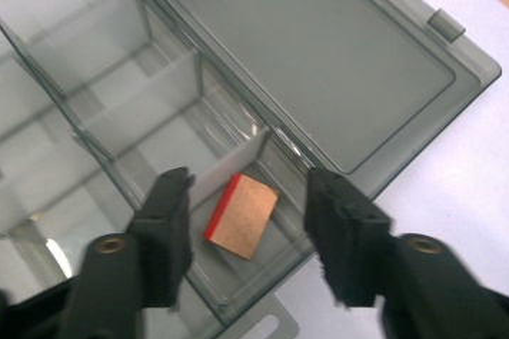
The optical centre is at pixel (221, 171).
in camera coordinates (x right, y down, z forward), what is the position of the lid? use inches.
(2.2, -2.1, 7.0)

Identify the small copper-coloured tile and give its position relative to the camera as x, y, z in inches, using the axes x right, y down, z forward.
(0.4, 0.8, 5.7)

